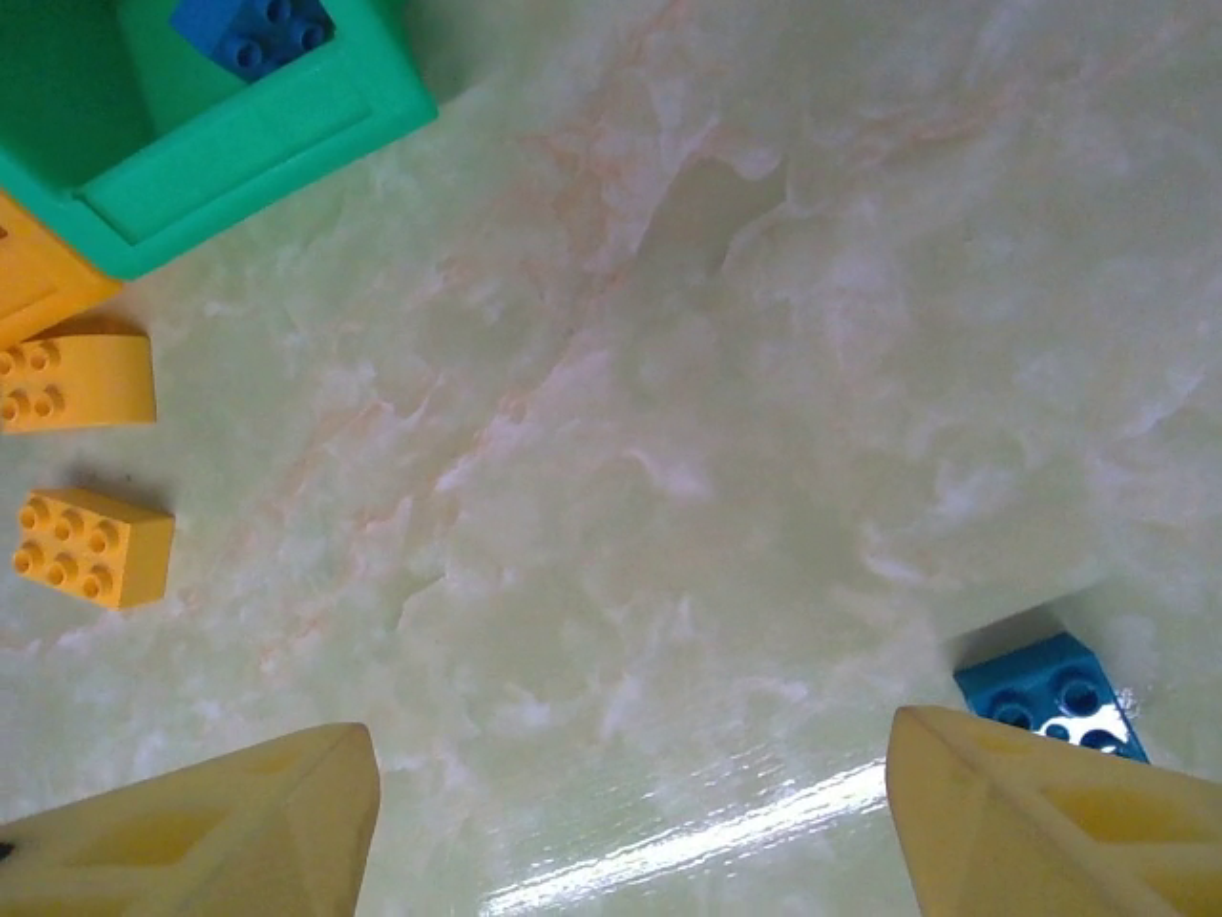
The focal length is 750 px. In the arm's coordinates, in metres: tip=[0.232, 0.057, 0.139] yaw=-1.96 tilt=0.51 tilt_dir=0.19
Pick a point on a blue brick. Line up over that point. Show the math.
Blue brick: pixel (1051, 688)
Spot straight below the gripper: (755, 576)
Offset right in the picture ≈ 0.074 m
Offset up in the picture ≈ -0.024 m
Picture right, in the arm's axes = (cos(yaw), sin(yaw)) = (cos(-1.96), sin(-1.96)) = (-0.379, -0.925)
Picture up, in the arm's axes = (-sin(yaw), cos(yaw)) = (0.925, -0.379)
Move = offset right × picture right + offset up × picture up = 0.074 × (-0.379, -0.925) + (-0.024) × (0.925, -0.379) = (-0.050, -0.059) m
New position = tip + move = (0.232, 0.057) + (-0.050, -0.059) = (0.182, -0.002) m
Length of the move = √((-0.050)² + (-0.059)²) = 0.077 m
Lined up before moving (within 0.02 m)? 0.077 ≥ 0.02, so no
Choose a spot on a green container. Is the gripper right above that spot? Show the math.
Green container: pixel (134, 161)
Spot straight below the gripper: (755, 576)
Offset right in the picture ≈ -0.167 m
Offset up in the picture ≈ 0.124 m
Picture right, in the arm's axes = (cos(yaw), sin(yaw)) = (cos(-1.96), sin(-1.96)) = (-0.379, -0.925)
Picture up, in the arm's axes = (-sin(yaw), cos(yaw)) = (0.925, -0.379)
Move = offset right × picture right + offset up × picture up = -0.167 × (-0.379, -0.925) + 0.124 × (0.925, -0.379) = (0.178, 0.107) m
New position = tip + move = (0.232, 0.057) + (0.178, 0.107) = (0.410, 0.164) m
Length of the move = √(0.178² + 0.107²) = 0.208 m
Lined up (within 0.02 m)? 0.208 ≥ 0.02, so no
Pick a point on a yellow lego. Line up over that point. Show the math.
Yellow lego: pixel (100, 549)
Spot straight below the gripper: (755, 576)
Offset right in the picture ≈ -0.219 m
Offset up in the picture ≈ 0.007 m
Picture right, in the arm's axes = (cos(yaw), sin(yaw)) = (cos(-1.96), sin(-1.96)) = (-0.379, -0.925)
Picture up, in the arm's axes = (-sin(yaw), cos(yaw)) = (0.925, -0.379)
Move = offset right × picture right + offset up × picture up = -0.219 × (-0.379, -0.925) + 0.007 × (0.925, -0.379) = (0.089, 0.200) m
New position = tip + move = (0.232, 0.057) + (0.089, 0.200) = (0.321, 0.257) m
Length of the move = √(0.089² + 0.200²) = 0.219 m
Lined up before moving (within 0.02 m)? 0.219 ≥ 0.02, so no
